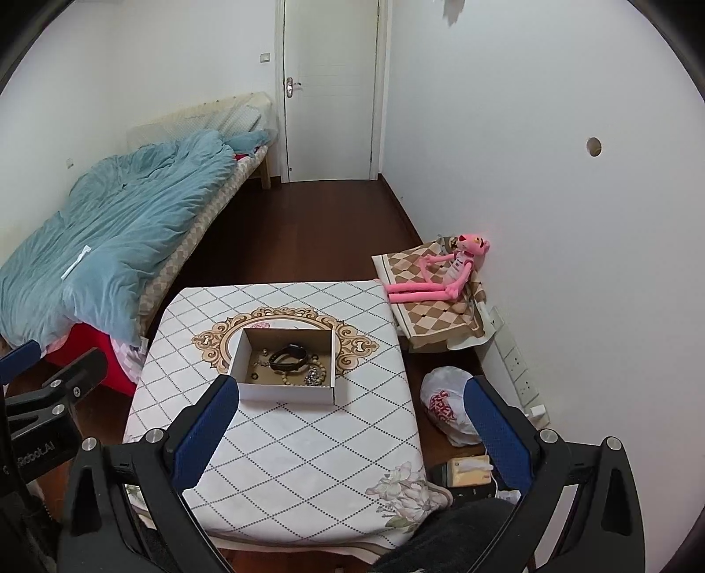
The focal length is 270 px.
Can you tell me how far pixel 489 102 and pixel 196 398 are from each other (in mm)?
1183

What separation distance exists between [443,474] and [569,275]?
2.211 feet

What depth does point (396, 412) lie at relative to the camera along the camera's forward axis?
1.463ft

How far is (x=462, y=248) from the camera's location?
88.2cm

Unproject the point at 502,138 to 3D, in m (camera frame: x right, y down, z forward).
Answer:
(0.485, -0.512, 0.652)

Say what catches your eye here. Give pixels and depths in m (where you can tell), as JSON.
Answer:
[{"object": "checkered cushion", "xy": [436, 309], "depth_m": 0.938}, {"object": "power strip", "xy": [513, 366], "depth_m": 0.714}, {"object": "white plastic bag", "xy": [447, 406], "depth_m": 0.715}, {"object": "tissue pack", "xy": [469, 470], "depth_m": 0.633}, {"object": "bead bracelet", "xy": [320, 368]}]

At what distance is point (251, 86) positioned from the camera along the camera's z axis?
5.443 feet

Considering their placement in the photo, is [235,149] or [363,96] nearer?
[235,149]

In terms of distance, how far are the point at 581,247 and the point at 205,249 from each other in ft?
6.17

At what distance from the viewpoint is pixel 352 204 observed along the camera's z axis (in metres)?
2.07

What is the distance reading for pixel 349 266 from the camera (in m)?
1.49

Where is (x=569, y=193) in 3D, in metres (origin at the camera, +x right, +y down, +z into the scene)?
(0.517, -0.251, 0.448)

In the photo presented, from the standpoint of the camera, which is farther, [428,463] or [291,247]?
[291,247]

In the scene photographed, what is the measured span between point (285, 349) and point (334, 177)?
230.7cm

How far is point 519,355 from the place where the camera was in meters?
0.69

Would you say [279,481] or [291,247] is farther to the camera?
[291,247]

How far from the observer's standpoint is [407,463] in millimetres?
375

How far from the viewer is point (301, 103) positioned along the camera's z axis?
1.86m
